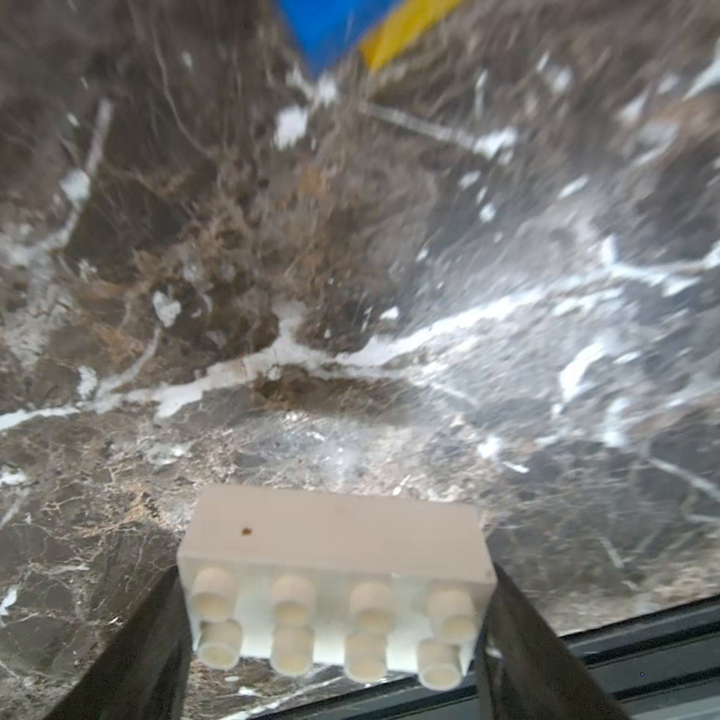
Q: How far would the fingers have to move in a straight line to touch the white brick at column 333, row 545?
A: 0.019 metres
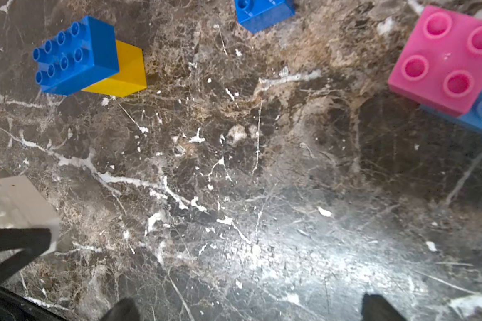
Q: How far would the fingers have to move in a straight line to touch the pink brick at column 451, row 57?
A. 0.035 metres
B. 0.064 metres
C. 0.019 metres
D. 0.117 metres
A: D
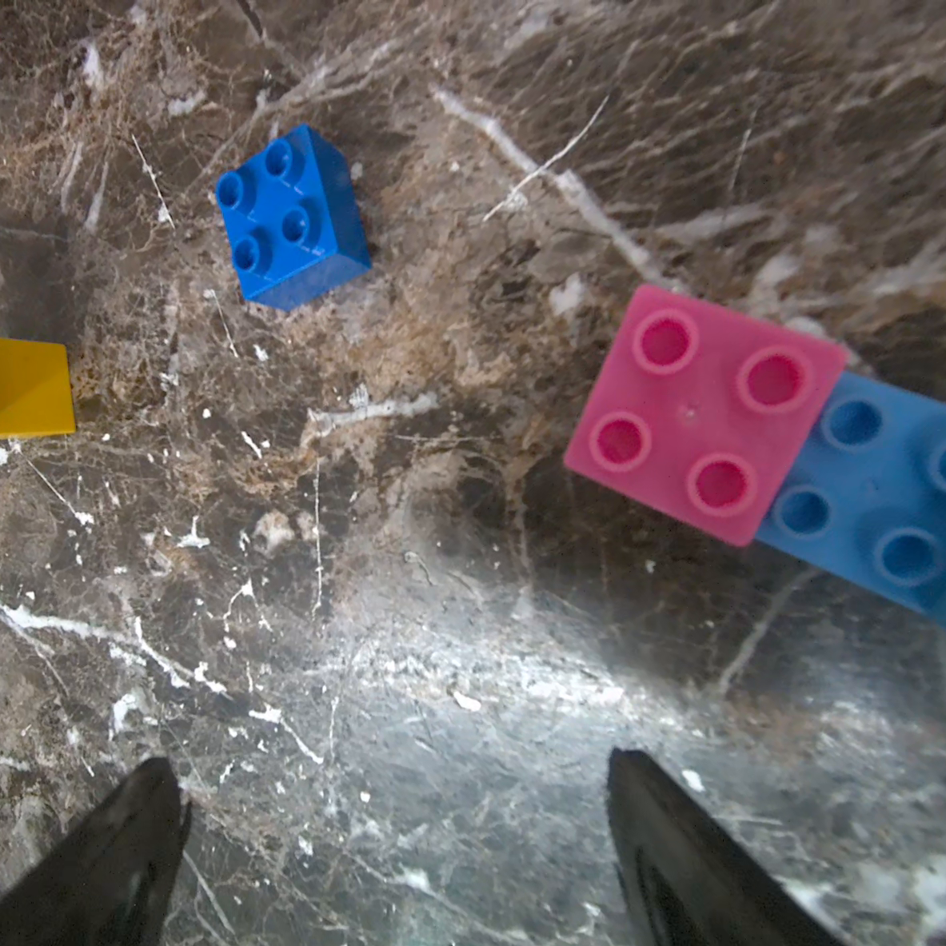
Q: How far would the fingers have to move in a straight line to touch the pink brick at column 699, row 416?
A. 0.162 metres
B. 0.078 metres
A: B
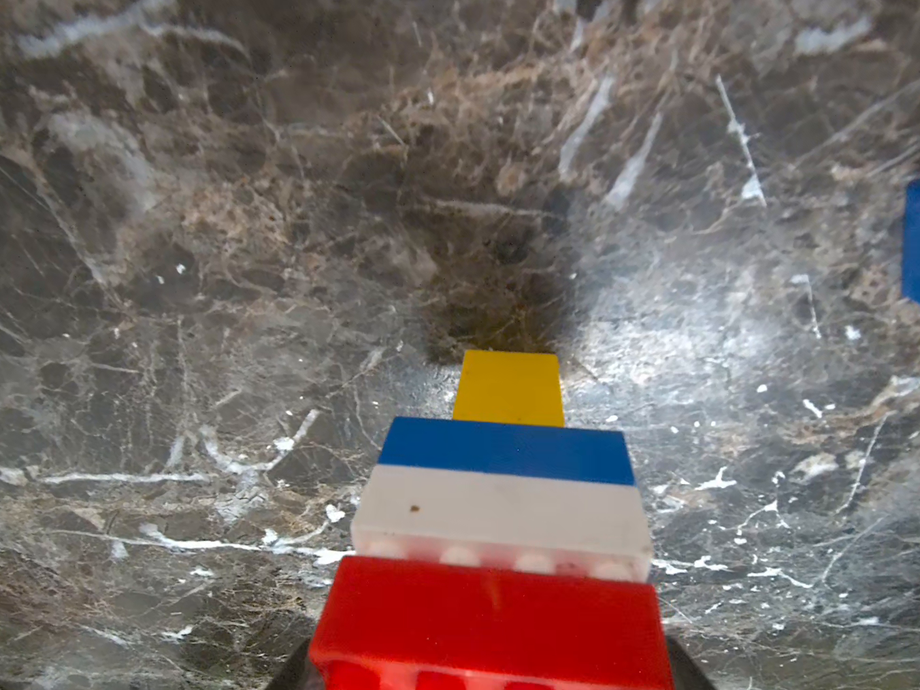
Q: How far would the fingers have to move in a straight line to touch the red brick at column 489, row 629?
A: 0.018 metres
